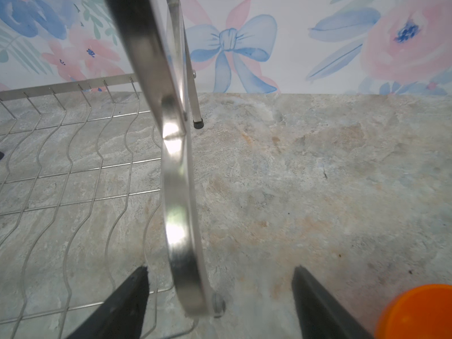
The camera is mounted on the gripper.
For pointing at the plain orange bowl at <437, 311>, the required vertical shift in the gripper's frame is down.
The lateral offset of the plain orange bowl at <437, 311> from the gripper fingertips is 15.5 cm right.
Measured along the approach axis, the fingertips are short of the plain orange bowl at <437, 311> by 2.0 cm.
